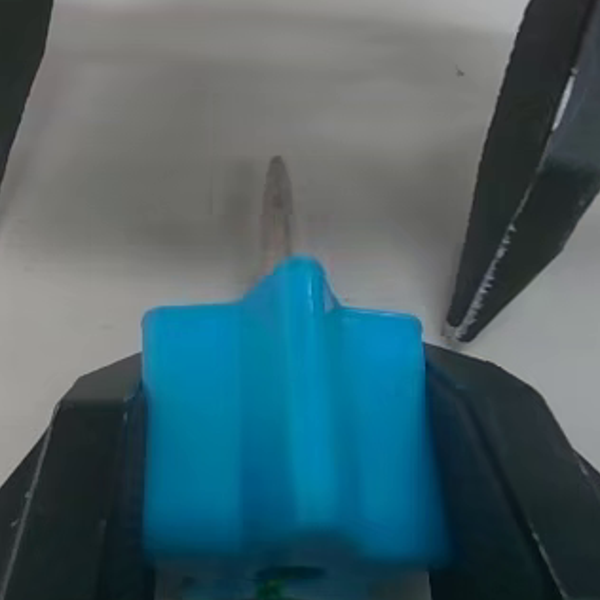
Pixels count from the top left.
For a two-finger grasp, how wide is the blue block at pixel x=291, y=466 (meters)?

0.029 metres

